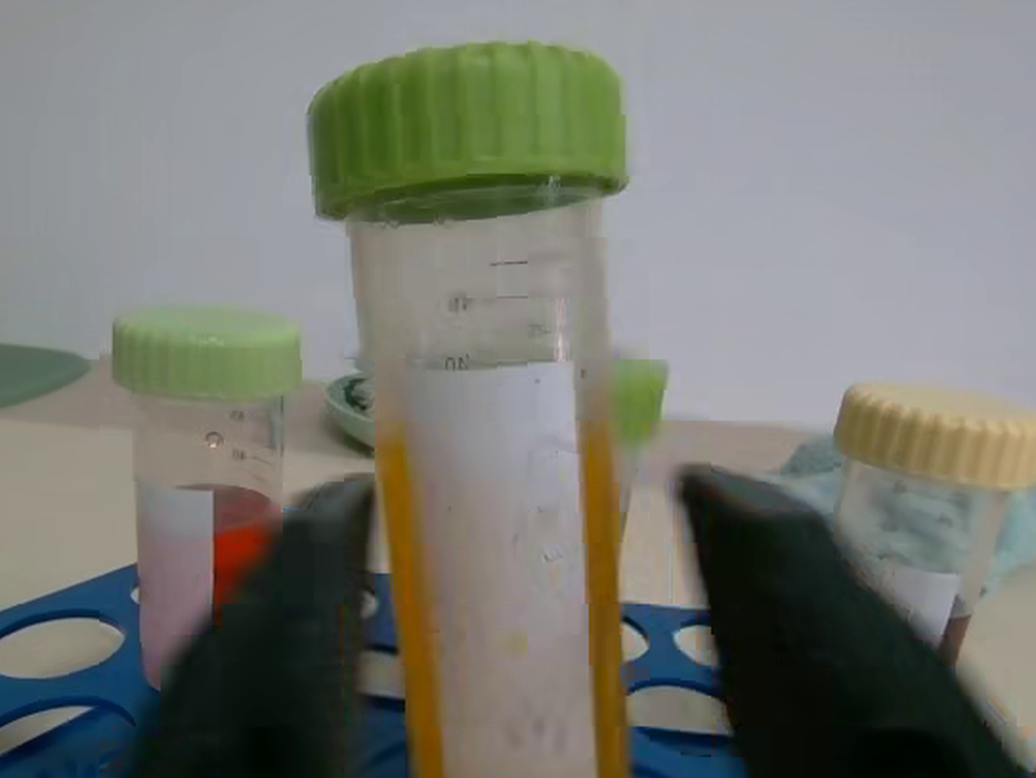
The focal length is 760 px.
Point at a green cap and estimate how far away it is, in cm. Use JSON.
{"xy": [421, 121], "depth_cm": 7.4}
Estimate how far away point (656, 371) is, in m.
0.149
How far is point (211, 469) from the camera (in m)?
0.145
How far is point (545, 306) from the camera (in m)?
0.080
